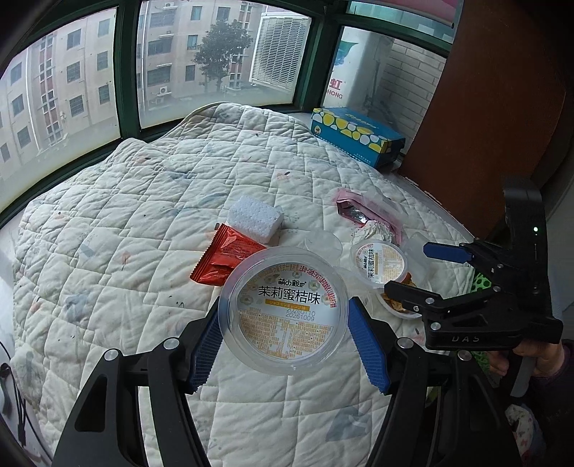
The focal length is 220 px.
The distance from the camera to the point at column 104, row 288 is 19.5 centimetres.
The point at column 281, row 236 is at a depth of 29.6 centimetres.
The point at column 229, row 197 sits 33.2 centimetres from the camera.
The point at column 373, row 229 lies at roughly 26.7 centimetres from the camera.
